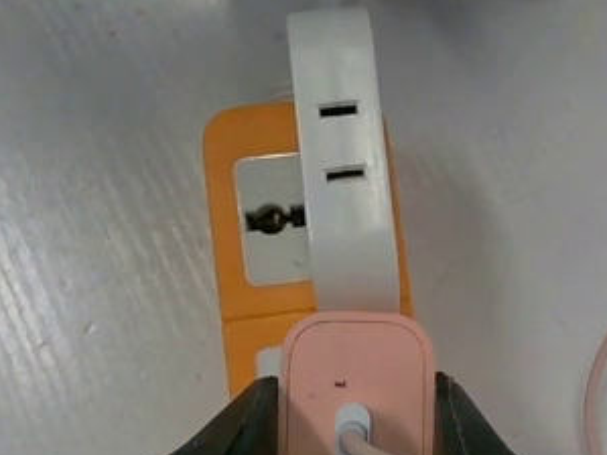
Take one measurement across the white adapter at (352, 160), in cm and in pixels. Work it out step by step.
Actual size: about 1.6 cm
Edges: (301, 165), (384, 158)
Apparent size = sqrt((384 - 301)^2 + (165 - 158)^2) = 83 px
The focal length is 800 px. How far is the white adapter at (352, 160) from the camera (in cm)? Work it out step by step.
Distance = focal length * actual size / apparent size = 800 * 1.6 / 83 = 15.4 cm
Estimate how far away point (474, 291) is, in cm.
23.7
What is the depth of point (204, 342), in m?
0.228
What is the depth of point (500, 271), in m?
0.238
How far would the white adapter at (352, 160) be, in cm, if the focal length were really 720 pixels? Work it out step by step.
Distance = focal length * actual size / apparent size = 720 * 1.6 / 83 = 13.9 cm
